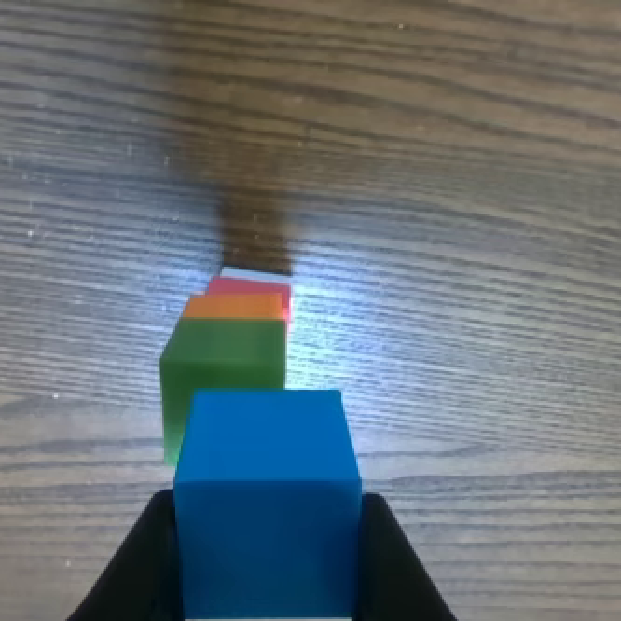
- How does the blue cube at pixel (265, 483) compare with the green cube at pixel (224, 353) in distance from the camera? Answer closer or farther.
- closer
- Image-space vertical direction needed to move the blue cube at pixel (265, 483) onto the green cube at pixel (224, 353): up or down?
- up
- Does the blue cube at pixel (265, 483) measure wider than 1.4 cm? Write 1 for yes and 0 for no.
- 1
